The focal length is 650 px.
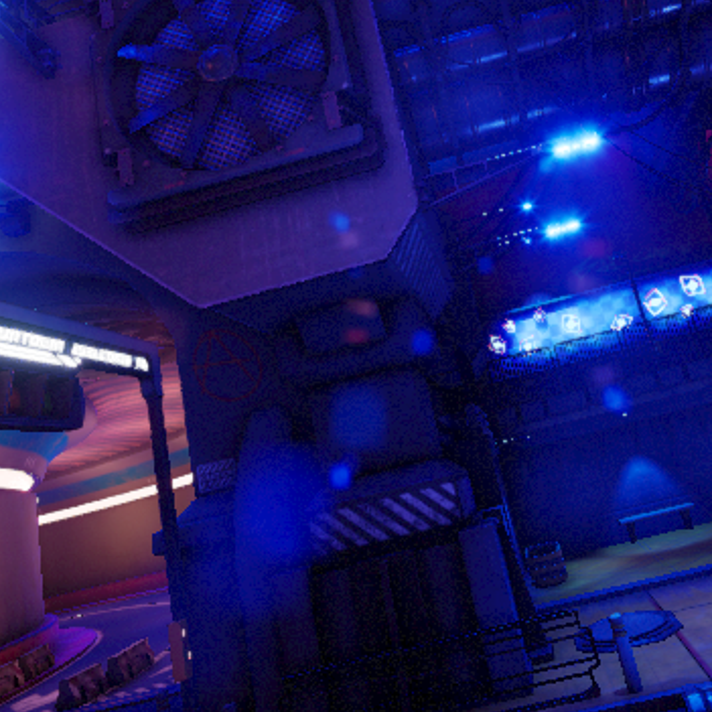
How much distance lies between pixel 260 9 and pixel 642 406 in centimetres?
1731

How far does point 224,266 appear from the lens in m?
11.0

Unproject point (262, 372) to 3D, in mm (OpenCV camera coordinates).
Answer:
(-2090, 319, 16007)

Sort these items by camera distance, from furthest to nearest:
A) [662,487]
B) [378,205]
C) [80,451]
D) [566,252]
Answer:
1. [80,451]
2. [566,252]
3. [662,487]
4. [378,205]

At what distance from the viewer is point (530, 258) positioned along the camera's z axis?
30.2m

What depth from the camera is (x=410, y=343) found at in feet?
41.9

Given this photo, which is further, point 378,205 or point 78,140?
point 78,140

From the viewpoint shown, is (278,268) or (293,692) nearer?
(278,268)

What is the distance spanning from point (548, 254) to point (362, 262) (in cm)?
2196

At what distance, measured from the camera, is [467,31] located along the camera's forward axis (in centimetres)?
1216

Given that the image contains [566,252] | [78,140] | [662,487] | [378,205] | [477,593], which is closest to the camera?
[378,205]

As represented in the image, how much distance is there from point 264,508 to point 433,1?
34.4ft

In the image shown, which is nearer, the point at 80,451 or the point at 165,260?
the point at 165,260

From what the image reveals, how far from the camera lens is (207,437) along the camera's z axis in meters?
16.1

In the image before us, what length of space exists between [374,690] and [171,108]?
10266mm

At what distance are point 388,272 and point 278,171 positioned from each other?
248 centimetres

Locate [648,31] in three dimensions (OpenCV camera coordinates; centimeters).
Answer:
(593, -662, 1195)

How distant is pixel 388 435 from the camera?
12876 millimetres

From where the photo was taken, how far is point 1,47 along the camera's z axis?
42.0 ft

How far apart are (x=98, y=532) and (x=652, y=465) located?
54910mm

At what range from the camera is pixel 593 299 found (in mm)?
28486

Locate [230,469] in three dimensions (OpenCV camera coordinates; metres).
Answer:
(-2.75, 2.53, 15.87)

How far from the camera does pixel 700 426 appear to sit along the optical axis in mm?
20844
